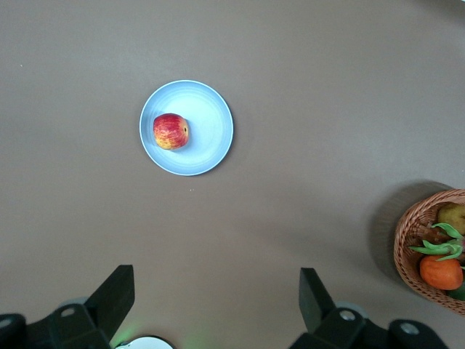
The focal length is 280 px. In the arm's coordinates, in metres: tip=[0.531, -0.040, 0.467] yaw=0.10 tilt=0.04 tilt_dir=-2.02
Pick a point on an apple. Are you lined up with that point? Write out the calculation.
Apple: at (170, 126)
Going straight down, the gripper lands at: (234, 179)
Gap right in the image ≈ -0.120 m
Gap up in the image ≈ 0.117 m
Image right, in the arm's axes = (cos(yaw), sin(yaw)) = (cos(0.10), sin(0.10)) = (0.995, 0.100)
Image up, in the arm's axes = (-sin(yaw), cos(yaw)) = (-0.100, 0.995)
Move = gap right · image right + gap up · image up = -0.120 · (0.995, 0.100) + 0.117 · (-0.100, 0.995) = (-0.131, 0.104) m
Goal = tip + move = (0.531, -0.040) + (-0.131, 0.104) = (0.400, 0.064) m
Length of the move = √((-0.131)² + 0.104²) = 0.167 m
Lined up (within 0.02 m)? 0.167 ≥ 0.02, so no
